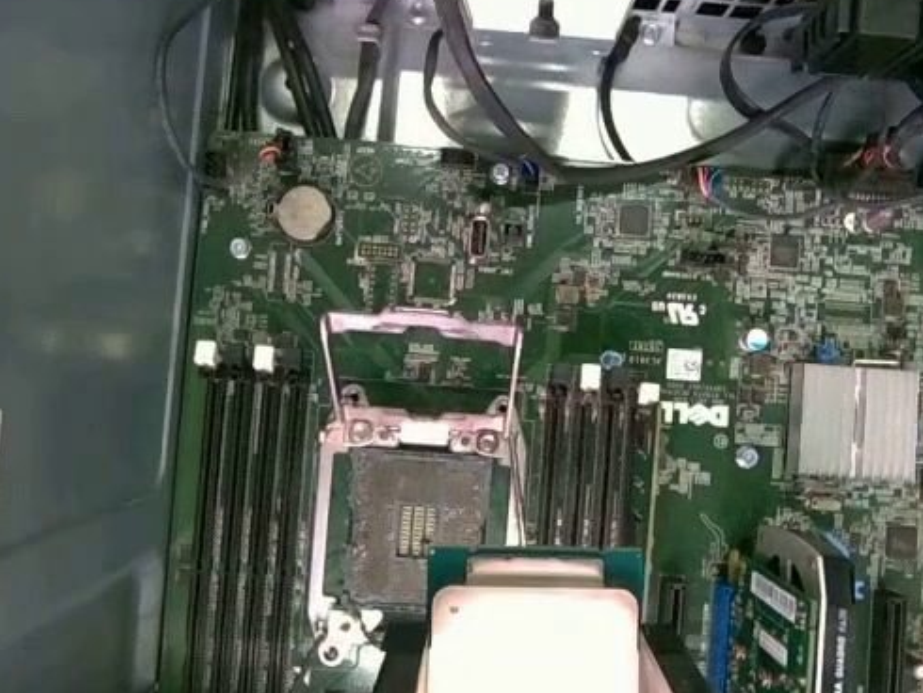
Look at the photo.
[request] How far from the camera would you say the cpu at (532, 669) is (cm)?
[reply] around 14.9 centimetres
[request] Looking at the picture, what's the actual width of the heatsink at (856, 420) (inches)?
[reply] around 1.8 inches
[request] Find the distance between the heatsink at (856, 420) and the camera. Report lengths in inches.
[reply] around 10.6 inches
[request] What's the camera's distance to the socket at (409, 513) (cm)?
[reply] around 27.4 centimetres
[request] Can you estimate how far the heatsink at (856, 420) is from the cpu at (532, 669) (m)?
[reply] around 0.178 metres
